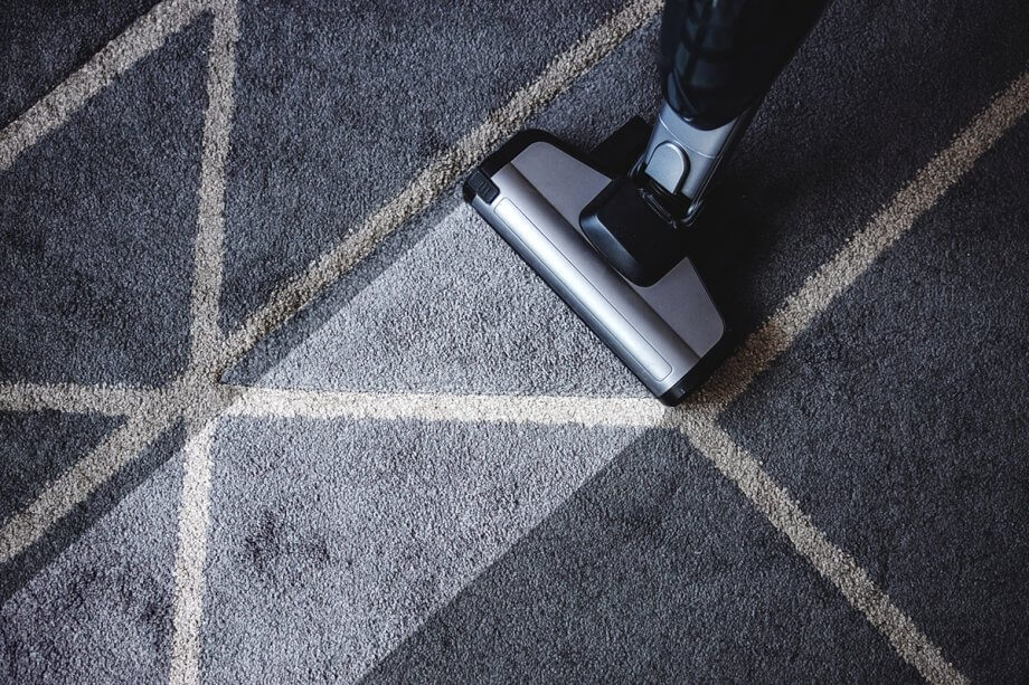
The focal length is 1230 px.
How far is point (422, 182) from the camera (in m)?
1.069
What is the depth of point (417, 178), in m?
1.070
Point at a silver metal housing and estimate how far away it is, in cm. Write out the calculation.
Pixel: (588, 278)
Edge pixels: (501, 167), (694, 368)
Size in the image = sqrt((694 - 501)**2 + (368 - 167)**2) = 279 px
Physical size ~ 23.0 cm
Depth = focal length * physical size / size in the image = 1230 * 23.0 / 279 = 101.4 cm
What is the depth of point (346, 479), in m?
1.039
